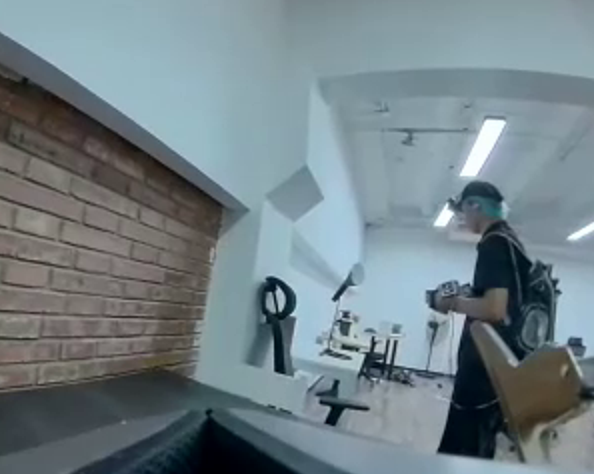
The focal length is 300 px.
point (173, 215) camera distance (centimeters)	96
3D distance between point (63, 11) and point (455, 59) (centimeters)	149
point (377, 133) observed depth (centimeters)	356
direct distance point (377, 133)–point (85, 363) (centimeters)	365
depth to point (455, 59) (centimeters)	127
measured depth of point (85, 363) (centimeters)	61
